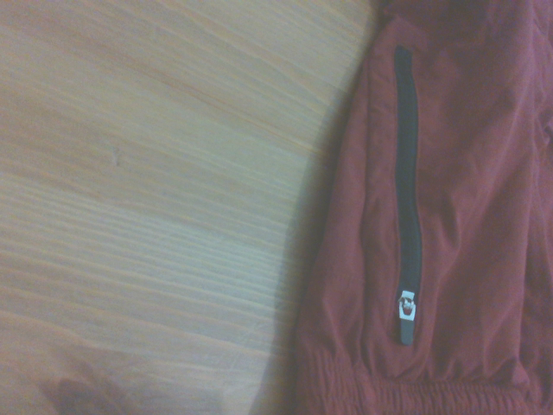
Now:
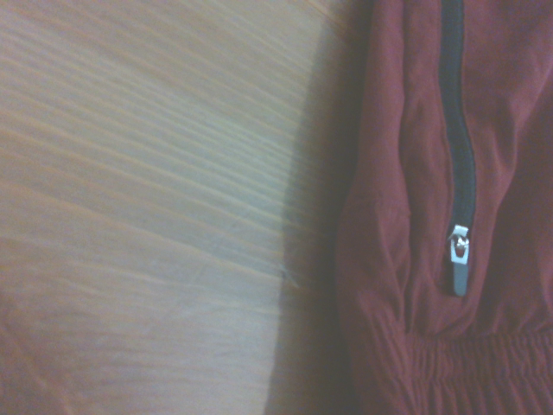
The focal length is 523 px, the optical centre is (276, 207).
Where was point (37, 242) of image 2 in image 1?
[135, 352]
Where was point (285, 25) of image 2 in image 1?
[286, 170]
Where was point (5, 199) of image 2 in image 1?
[115, 326]
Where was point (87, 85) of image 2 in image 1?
[158, 242]
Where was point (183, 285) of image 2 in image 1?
[226, 370]
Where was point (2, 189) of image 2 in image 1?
[113, 320]
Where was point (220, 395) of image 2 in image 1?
out of view
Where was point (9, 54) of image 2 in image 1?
[112, 232]
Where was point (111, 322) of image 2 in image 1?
[182, 401]
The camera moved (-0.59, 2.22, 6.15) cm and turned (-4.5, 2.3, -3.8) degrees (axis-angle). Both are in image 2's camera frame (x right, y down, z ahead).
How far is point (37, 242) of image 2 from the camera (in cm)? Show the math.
In image 1: (135, 352)
Lens distortion: small
Without the rotation = (135, 352) rotated by (4.5, -2.3, 3.8) degrees = (107, 300)
Shift in x = 107 - 37 = 70 px
Pixels from centre = 107 - 276 = -169 px
Depth = (focal length × move right - pixels from centre × move ahead) / shift = (523 × (-0.59) - (-169) × 6.15) / 70 = (-308.57 - (-1039.35)) / 70 = 730.78 / 70 = 10.4 cm
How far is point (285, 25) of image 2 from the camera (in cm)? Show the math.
In image 1: (286, 170)
Lens distortion: small
Without the rotation = (286, 170) rotated by (4.5, -2.3, 3.8) degrees = (269, 128)
Shift in y = 128 - 25 = 103 px
Pixels from centre = 128 - 207 = -79 px
Depth = (focal length × move down - pixels from centre × move ahead) / shift = (523 × 2.22 - (-79) × 6.15) / 103 = (1161.06 - (-485.85)) / 103 = 1646.91 / 103 = 16.0 cm
